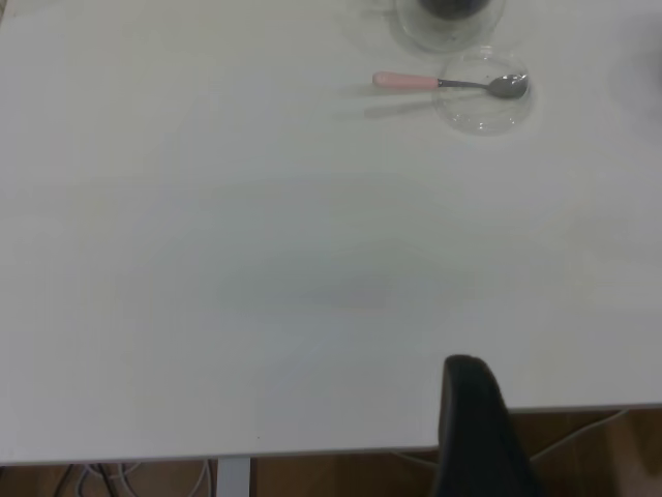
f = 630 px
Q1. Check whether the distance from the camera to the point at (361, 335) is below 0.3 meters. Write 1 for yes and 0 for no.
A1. 0

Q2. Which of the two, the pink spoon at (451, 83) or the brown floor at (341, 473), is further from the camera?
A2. My answer is the brown floor.

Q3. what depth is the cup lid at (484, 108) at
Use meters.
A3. 0.564 meters.

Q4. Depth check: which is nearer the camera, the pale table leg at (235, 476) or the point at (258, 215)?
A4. Closer: the point at (258, 215)

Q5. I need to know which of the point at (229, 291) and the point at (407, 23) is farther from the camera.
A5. The point at (407, 23) lies farther out.

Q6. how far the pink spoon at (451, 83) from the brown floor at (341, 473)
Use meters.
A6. Straight line: 0.776 meters.

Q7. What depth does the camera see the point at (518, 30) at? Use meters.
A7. Estimated at 0.600 meters.

